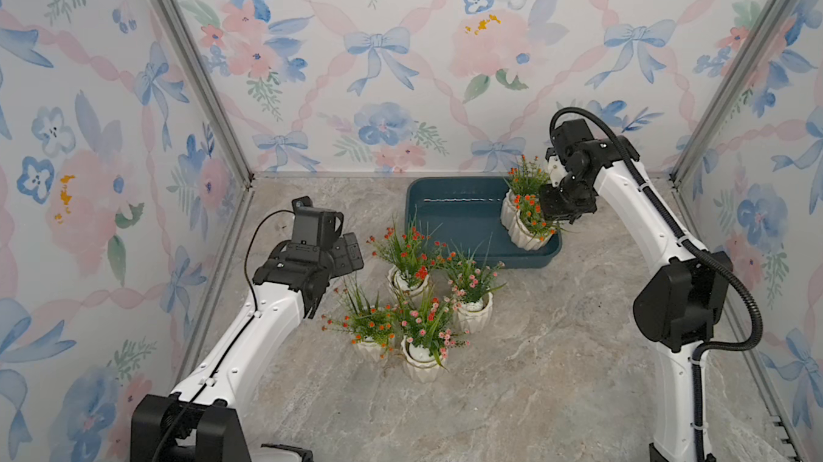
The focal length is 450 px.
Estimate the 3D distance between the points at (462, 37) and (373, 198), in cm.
45.2
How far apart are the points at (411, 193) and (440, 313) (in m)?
0.398
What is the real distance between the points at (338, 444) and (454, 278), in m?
0.364
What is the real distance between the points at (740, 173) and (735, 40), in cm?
28.9
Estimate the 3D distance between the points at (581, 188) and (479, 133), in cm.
46.0
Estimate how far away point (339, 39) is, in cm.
97.3
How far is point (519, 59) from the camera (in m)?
1.018
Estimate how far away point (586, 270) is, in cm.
105.3
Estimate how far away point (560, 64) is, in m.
1.017
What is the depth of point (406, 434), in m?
0.825
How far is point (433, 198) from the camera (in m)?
1.168
